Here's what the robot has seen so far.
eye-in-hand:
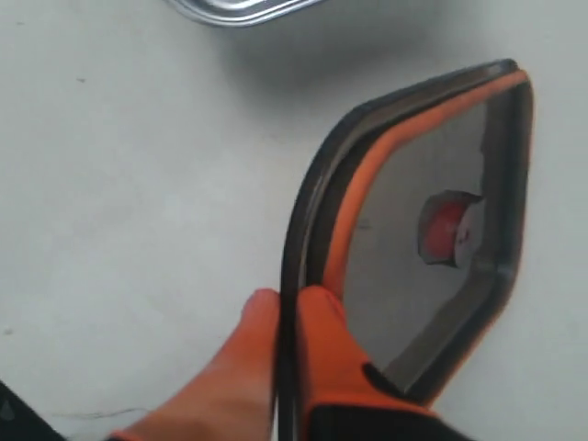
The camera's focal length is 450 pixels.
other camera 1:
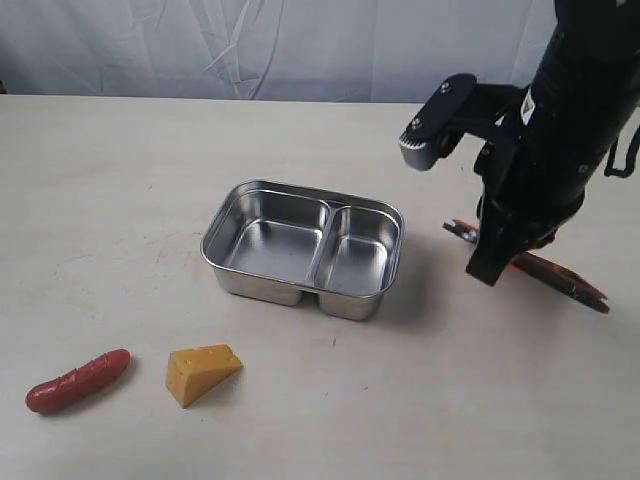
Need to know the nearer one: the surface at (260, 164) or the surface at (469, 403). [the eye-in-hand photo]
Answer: surface at (260, 164)
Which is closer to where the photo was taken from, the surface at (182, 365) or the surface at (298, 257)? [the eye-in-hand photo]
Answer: surface at (298, 257)
